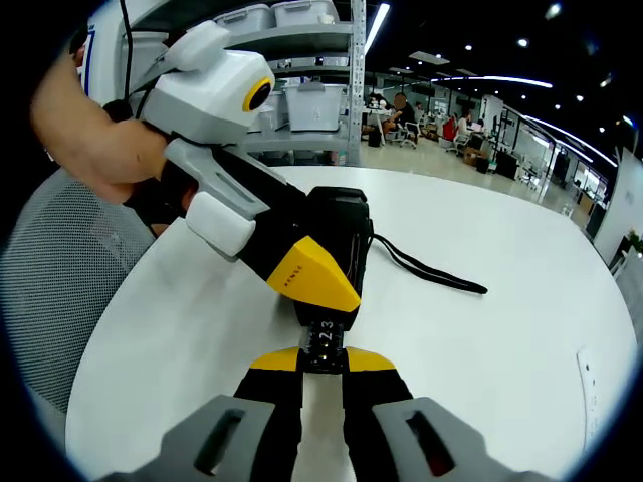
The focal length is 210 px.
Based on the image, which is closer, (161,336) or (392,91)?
(161,336)

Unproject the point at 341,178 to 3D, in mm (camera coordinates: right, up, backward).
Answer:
(29, 129, -378)

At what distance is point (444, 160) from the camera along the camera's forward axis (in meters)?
3.37

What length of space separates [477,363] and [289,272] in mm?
160

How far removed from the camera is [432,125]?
424.7 centimetres

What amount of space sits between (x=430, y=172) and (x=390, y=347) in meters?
3.20

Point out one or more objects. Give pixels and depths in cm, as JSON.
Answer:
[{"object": "tape measure", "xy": [337, 222], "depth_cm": 12.5}, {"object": "blade", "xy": [324, 340], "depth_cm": 11.8}]

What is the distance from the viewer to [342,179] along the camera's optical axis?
1.220 ft

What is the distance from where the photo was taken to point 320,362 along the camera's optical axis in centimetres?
10.6

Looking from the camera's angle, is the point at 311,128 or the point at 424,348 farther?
the point at 311,128

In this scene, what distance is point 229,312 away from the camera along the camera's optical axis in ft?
0.52

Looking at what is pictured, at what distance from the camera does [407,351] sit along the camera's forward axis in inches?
5.27

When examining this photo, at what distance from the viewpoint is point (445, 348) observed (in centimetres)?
13.2

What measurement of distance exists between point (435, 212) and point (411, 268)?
14.7 centimetres

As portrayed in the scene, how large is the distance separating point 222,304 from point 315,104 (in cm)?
102.6

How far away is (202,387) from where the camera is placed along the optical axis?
0.347 feet

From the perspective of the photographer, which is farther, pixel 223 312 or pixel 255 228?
pixel 223 312

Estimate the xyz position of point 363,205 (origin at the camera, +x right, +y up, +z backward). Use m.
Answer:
(0.023, 0.026, -0.126)
